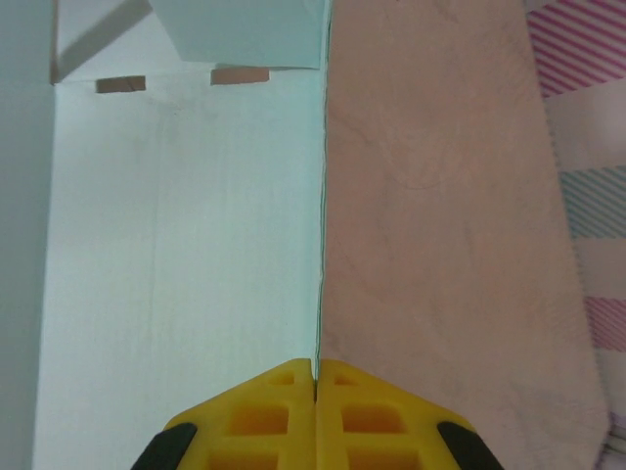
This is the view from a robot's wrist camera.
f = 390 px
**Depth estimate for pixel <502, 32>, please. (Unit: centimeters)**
Roughly 33.7 cm.

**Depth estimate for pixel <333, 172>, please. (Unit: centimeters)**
Roughly 22.4 cm.

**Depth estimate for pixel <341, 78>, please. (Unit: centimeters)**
Roughly 22.7 cm.

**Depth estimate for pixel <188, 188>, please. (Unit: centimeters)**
Roughly 16.9 cm.

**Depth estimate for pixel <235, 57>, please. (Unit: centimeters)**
Roughly 17.3 cm.

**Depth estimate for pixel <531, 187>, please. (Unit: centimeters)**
Roughly 37.7 cm.

